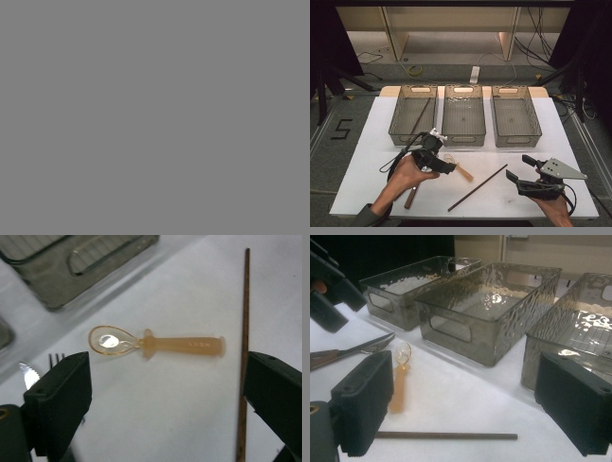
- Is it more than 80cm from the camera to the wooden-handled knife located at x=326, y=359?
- nope
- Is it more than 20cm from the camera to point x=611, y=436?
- nope
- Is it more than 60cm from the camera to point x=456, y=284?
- nope
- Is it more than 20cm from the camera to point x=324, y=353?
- yep
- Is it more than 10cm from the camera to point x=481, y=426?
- yep
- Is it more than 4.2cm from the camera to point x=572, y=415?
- yep
